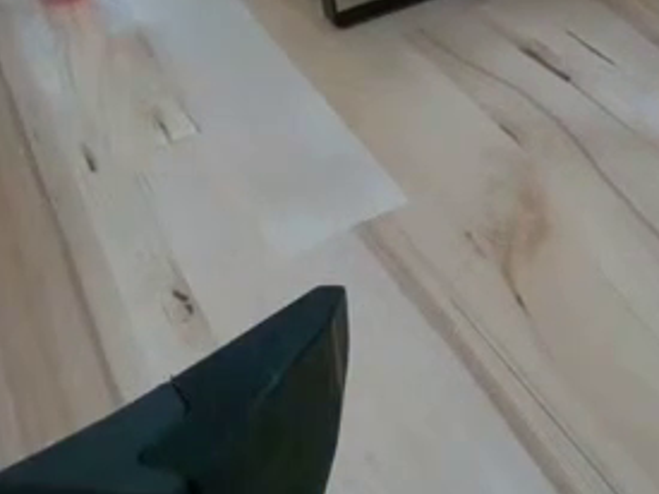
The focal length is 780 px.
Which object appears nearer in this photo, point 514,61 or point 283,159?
point 283,159

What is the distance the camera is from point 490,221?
0.233 m

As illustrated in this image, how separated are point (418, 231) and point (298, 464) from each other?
155 mm

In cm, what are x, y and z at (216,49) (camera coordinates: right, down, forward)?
(-4.4, -8.0, 31.7)

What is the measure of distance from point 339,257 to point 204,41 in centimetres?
13.6

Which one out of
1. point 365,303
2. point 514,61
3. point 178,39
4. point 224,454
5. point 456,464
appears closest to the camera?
point 224,454

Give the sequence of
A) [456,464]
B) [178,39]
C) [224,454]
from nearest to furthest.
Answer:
[224,454]
[456,464]
[178,39]

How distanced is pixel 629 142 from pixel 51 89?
21.6 centimetres

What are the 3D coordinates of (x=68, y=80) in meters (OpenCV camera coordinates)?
(-0.100, -0.065, 0.314)

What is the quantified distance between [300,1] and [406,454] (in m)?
0.219

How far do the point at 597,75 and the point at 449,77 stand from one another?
0.056 meters

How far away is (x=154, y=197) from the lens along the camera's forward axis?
0.261m

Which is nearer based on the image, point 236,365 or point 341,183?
point 236,365

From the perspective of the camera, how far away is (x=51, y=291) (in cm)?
23.9

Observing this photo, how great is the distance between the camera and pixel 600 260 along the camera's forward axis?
0.217 m

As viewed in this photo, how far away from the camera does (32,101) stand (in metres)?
0.307

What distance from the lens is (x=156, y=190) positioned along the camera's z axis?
0.863 ft

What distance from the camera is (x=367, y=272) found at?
0.744 ft

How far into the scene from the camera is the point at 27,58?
12.94 inches

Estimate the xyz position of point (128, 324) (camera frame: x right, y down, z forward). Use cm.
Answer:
(-5.4, 2.1, 22.6)

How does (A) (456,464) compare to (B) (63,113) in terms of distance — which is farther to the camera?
(B) (63,113)

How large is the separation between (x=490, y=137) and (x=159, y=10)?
0.166 meters

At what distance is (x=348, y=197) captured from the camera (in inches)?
9.81
